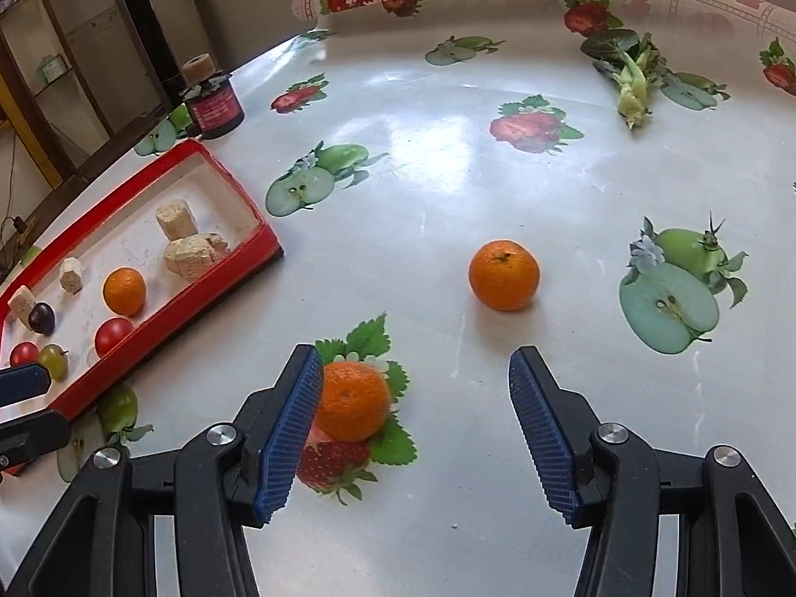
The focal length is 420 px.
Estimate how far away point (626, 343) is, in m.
0.181
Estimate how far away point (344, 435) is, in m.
0.162
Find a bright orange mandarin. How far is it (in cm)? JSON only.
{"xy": [505, 273], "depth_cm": 19.2}
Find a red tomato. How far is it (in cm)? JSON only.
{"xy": [113, 331], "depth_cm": 21.0}
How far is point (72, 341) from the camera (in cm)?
24.3
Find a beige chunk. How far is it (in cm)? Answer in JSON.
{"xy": [176, 222], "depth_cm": 27.2}
